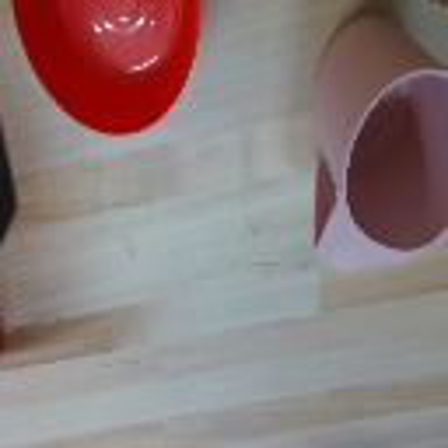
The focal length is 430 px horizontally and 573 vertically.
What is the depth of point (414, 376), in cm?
40.8
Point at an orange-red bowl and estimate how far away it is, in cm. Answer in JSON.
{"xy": [113, 61], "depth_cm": 31.0}
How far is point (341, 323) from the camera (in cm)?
38.9
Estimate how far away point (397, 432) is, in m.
0.433
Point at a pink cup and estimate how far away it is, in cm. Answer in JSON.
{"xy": [383, 166], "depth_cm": 31.7}
